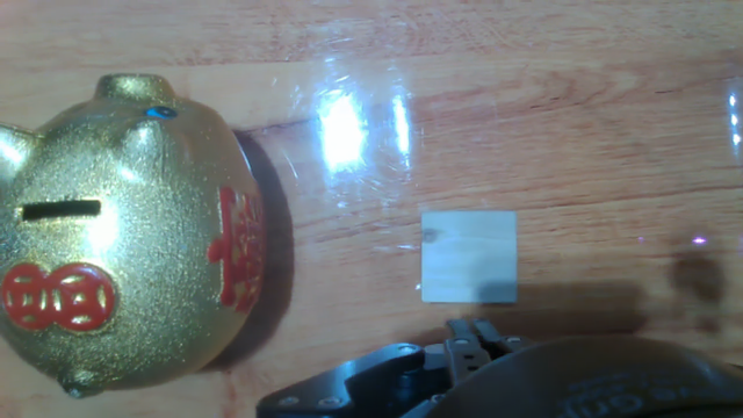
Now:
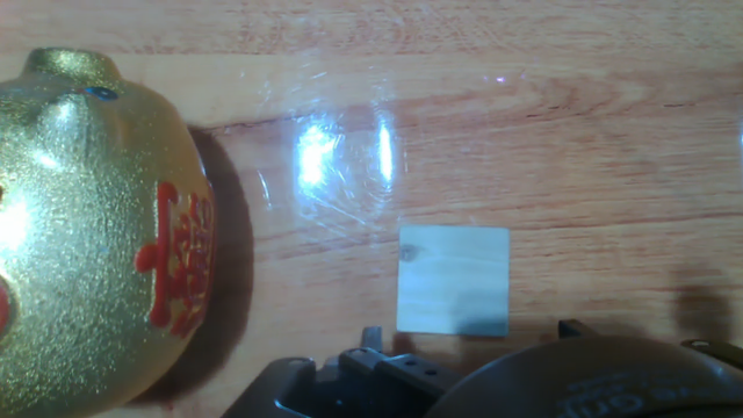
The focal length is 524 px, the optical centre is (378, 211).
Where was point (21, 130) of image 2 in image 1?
[109, 152]
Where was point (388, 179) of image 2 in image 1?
[407, 168]
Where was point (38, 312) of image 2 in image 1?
[136, 299]
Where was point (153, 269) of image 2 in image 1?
[221, 260]
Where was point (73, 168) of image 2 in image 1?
[153, 182]
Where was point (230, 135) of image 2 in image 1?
[267, 135]
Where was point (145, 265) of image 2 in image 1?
[215, 257]
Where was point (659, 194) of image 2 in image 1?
[651, 172]
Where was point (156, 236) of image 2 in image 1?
[221, 232]
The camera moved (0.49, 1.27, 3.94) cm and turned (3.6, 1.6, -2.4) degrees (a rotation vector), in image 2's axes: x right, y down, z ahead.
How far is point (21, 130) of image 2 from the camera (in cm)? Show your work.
Same point in image 1: (109, 152)
Lens distortion: small
With the camera's turn undone = (109, 152) rotated by (-3.6, -1.6, 2.4) degrees = (94, 173)
Disparity in x = 94 - 21 = 73 px
Pixels from centre = 94 - 378 = -284 px
Depth = (focal length × move right - pixels from centre × move ahead) / disparity = (524 × 0.49 - (-284) × 3.94) / 73 = (256.76 - (-1118.96)) / 73 = 1375.72 / 73 = 18.8 cm
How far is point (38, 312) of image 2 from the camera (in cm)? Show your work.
Same point in image 1: (136, 299)
Lens distortion: small
With the camera's turn undone = (136, 299) rotated by (-3.6, -1.6, 2.4) degrees = (111, 324)
Disparity in x = 111 - 38 = 73 px
Pixels from centre = 111 - 378 = -267 px
Depth = (focal length × move right - pixels from centre × move ahead) / disparity = (524 × 0.49 - (-267) × 3.94) / 73 = (256.76 - (-1051.98)) / 73 = 1308.74 / 73 = 17.9 cm
